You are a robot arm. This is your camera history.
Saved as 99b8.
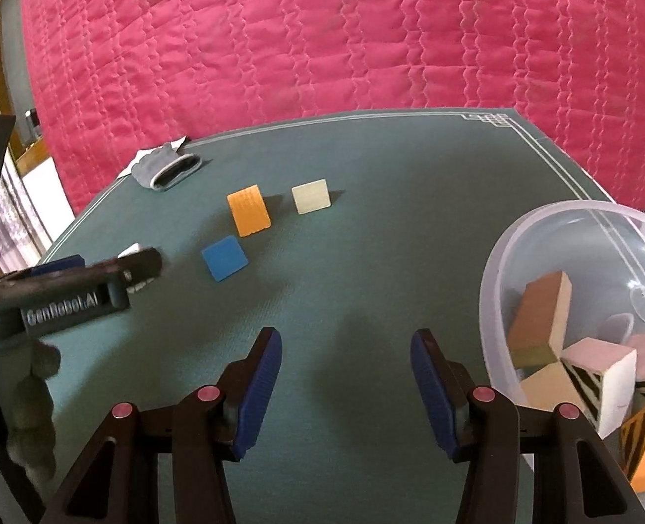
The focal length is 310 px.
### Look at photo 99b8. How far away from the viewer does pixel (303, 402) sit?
approximately 14.4 cm

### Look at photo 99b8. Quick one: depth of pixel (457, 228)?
approximately 21.9 cm

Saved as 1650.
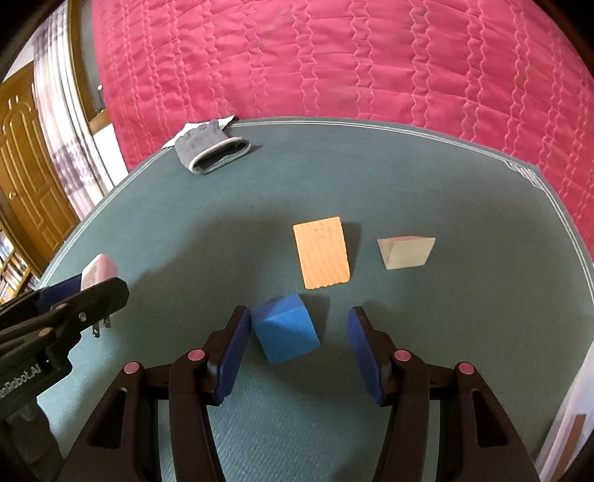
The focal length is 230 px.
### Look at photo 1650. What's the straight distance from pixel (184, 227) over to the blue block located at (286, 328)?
approximately 14.9 cm

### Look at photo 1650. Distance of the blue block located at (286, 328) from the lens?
approximately 11.2 cm

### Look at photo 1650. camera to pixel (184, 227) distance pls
approximately 20.1 cm

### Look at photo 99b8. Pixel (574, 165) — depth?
approximately 26.0 cm

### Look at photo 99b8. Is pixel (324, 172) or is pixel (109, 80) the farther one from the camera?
pixel (109, 80)

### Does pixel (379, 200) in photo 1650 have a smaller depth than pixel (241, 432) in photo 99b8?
no

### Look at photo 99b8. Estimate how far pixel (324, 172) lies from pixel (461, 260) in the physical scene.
approximately 18.7 cm

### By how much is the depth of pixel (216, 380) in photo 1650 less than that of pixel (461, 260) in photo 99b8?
12.8 cm

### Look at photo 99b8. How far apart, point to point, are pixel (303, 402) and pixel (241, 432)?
approximately 8.0 cm

